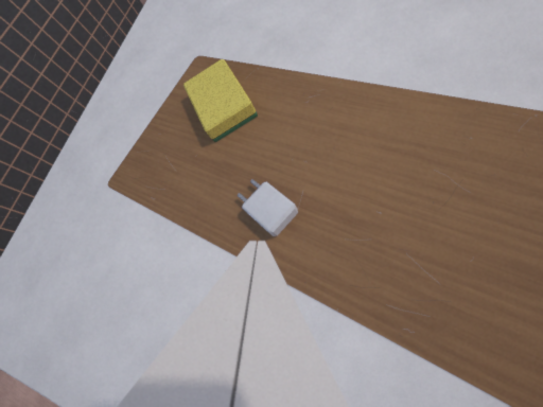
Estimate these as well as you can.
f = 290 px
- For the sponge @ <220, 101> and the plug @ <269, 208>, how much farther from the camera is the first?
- Estimated 6.5 centimeters.
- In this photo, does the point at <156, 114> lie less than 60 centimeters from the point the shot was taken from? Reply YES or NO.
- YES
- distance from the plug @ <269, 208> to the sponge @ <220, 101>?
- My estimate is 14.8 centimeters.
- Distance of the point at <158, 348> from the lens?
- Roughly 26.1 centimeters from the viewpoint.
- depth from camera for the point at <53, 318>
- 31.0 centimeters from the camera.
